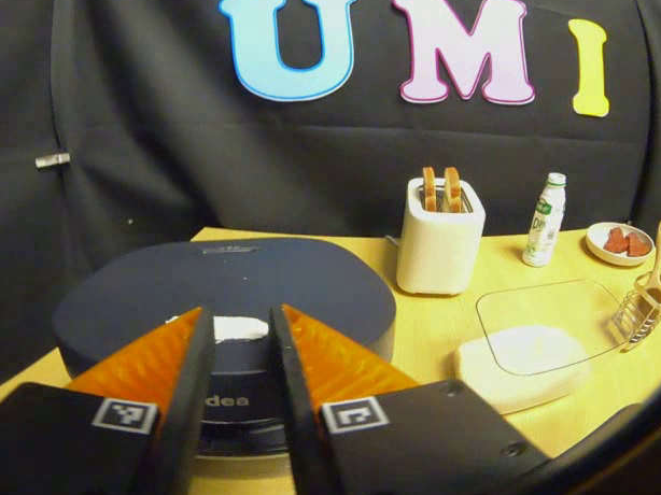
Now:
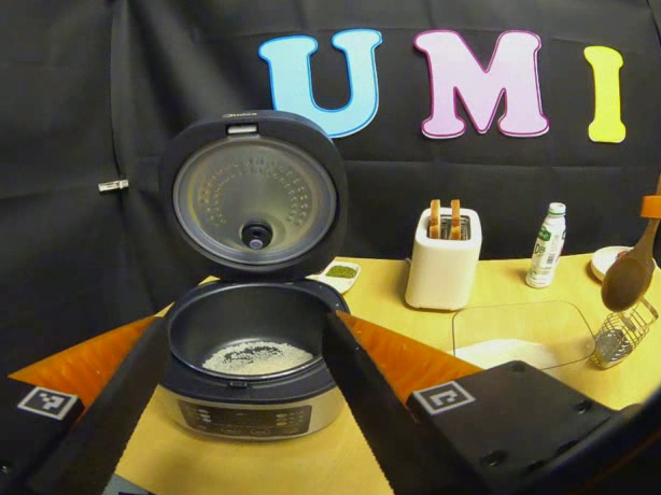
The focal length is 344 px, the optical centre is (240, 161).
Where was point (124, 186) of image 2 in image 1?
[65, 161]
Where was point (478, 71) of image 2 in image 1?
[462, 33]
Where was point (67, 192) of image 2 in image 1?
[0, 168]
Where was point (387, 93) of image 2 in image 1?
[363, 52]
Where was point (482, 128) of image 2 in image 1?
[466, 93]
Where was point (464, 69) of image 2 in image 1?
[447, 30]
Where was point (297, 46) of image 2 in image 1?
[263, 1]
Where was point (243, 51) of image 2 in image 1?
[202, 6]
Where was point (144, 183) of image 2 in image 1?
[89, 157]
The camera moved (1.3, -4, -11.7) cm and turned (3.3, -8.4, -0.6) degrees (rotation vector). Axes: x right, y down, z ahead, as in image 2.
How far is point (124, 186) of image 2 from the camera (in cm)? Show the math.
Same point in image 1: (65, 161)
Lens distortion: too large to triangulate
Estimated depth ≈ 108.1 cm
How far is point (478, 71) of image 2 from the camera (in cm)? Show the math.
Same point in image 1: (462, 33)
Lens distortion: too large to triangulate
Estimated depth ≈ 68.4 cm
